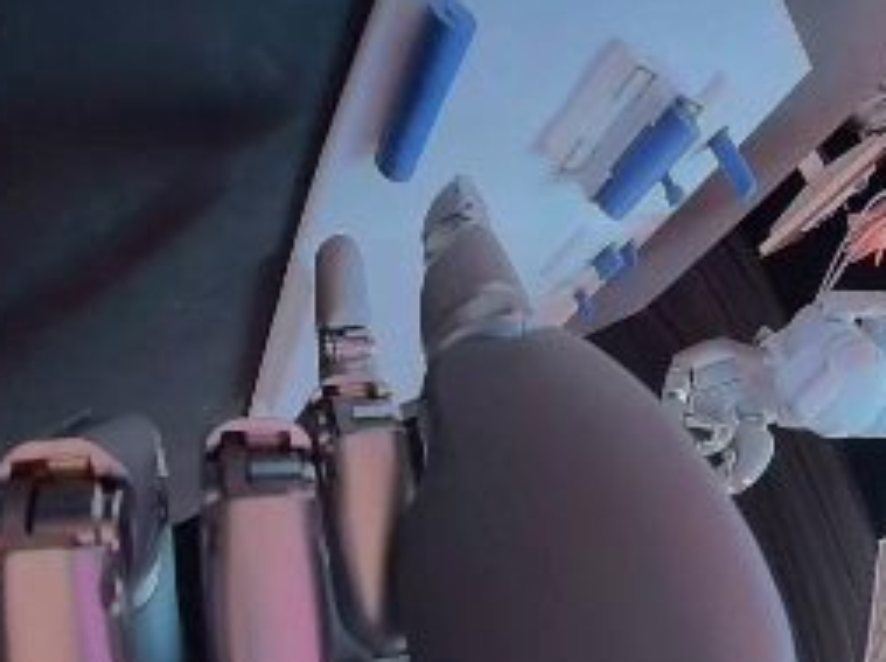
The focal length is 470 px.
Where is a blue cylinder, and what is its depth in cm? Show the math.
Location: (446, 29)
Opposite edges: (392, 179), (457, 2)
Size in pixels = √((457 - 392)² + (179 - 2)²) = 189 px
Physical size ≈ 4.9 cm
Distance = focal length · physical size / size in pixels = 470 · 4.9 / 189 = 12.2 cm
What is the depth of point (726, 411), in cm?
40.7
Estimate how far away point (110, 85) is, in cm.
8.8
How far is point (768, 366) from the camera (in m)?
0.385
